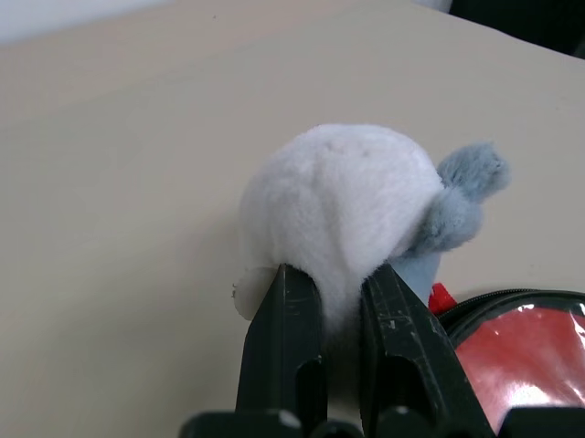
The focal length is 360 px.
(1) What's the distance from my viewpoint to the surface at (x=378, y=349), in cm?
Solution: ~6.2 cm
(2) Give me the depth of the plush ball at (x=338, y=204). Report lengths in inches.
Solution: ~3.0 in
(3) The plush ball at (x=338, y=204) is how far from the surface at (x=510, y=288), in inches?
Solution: ~8.1 in
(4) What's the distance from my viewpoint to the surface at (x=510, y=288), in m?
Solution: ~0.228 m
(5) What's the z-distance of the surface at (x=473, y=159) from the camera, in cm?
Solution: ~8.9 cm
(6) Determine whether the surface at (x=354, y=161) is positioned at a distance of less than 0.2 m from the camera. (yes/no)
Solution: Yes
